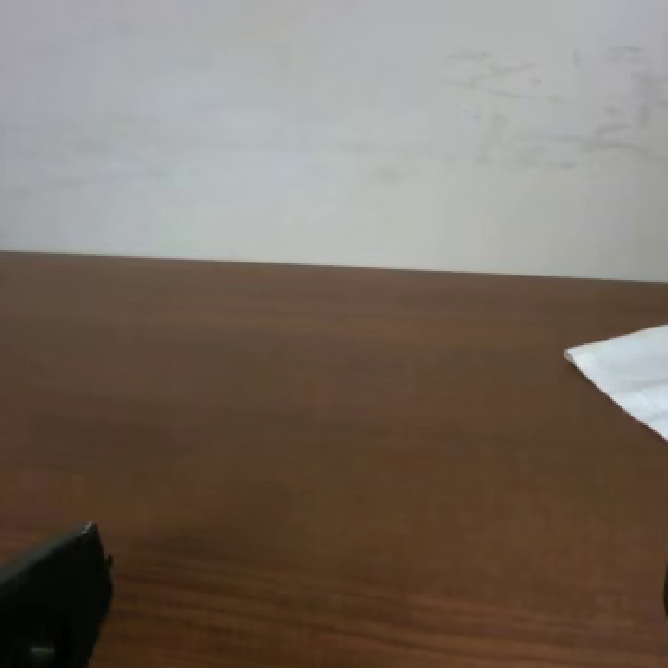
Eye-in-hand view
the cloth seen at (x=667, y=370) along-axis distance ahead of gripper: 13 in
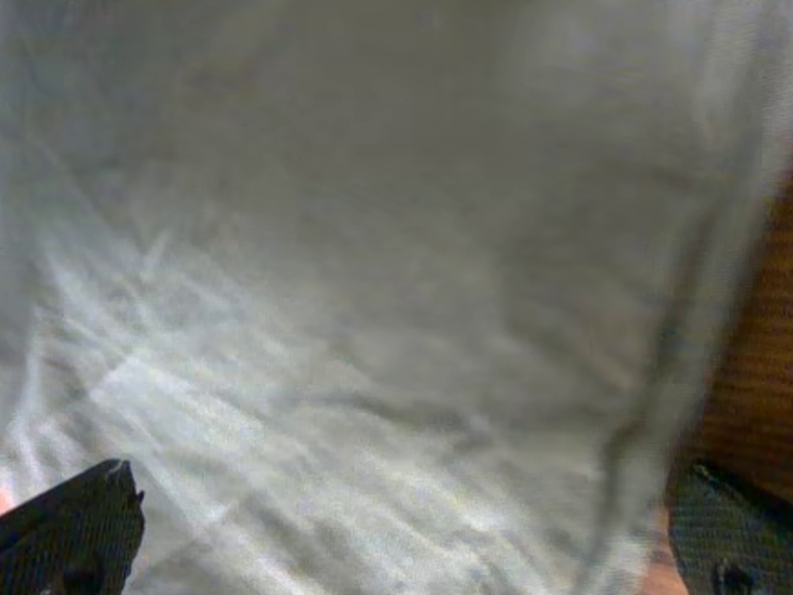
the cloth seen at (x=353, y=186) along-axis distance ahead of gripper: 2 in
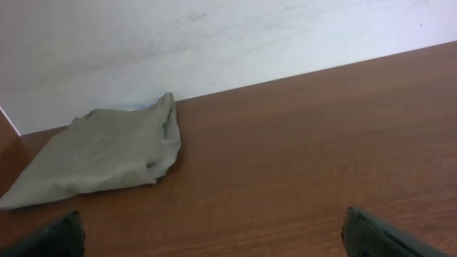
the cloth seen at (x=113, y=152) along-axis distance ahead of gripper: 12 in
